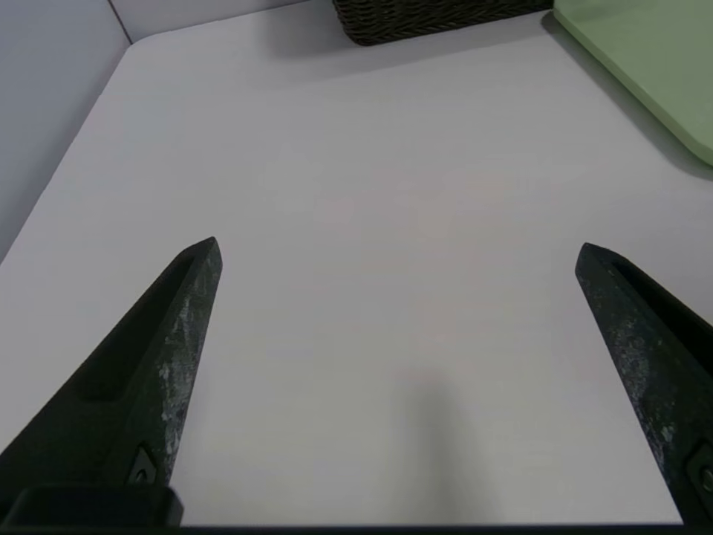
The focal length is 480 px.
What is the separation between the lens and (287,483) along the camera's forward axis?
0.599 feet

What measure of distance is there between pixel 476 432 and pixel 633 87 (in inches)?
10.11

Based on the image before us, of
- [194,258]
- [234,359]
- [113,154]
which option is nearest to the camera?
[194,258]

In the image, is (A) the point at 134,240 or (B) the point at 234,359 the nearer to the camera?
(B) the point at 234,359

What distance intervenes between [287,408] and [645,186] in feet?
0.720

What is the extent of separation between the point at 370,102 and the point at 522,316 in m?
0.224

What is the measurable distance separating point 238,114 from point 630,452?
35.3 centimetres

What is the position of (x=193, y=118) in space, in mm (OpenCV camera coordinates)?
(-136, -125, 402)

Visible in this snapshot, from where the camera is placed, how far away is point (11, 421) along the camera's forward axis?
22.5 cm

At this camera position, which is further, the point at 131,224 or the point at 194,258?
the point at 131,224

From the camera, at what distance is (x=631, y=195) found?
25.3cm

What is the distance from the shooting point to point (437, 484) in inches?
6.79

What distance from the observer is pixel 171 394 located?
89 mm

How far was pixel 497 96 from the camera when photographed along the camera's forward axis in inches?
13.47

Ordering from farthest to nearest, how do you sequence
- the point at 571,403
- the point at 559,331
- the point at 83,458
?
the point at 559,331 > the point at 571,403 > the point at 83,458

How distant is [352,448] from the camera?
188 millimetres

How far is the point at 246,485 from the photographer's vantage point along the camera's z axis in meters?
0.185

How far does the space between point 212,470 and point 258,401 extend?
0.033 m

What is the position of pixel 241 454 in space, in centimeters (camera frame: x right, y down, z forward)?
(-4.7, 7.6, 19.4)

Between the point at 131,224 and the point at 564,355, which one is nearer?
the point at 564,355

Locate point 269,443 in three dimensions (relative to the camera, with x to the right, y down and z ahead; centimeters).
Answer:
(-3.6, 7.2, 19.5)

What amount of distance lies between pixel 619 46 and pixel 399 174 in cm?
20.7

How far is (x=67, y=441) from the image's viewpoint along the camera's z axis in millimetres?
67
